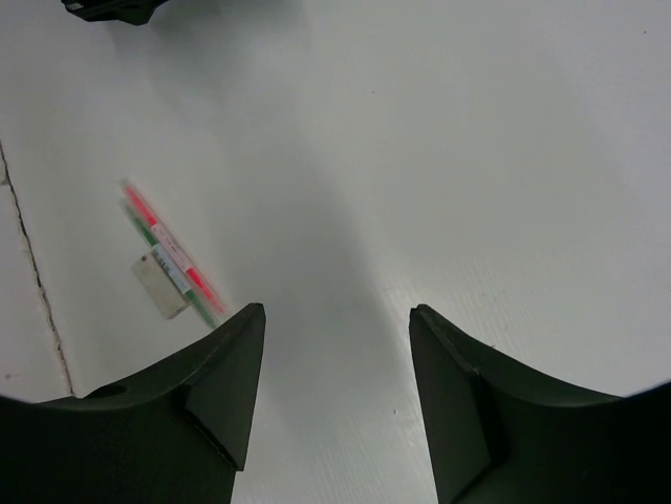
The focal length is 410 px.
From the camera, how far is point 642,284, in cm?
Approximately 32.1cm
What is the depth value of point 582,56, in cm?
Approximately 35.1cm
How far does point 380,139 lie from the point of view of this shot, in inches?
Approximately 13.7in
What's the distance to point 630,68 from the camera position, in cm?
Approximately 34.8cm
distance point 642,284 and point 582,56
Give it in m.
Approximately 0.198m
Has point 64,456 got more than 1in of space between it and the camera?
Yes
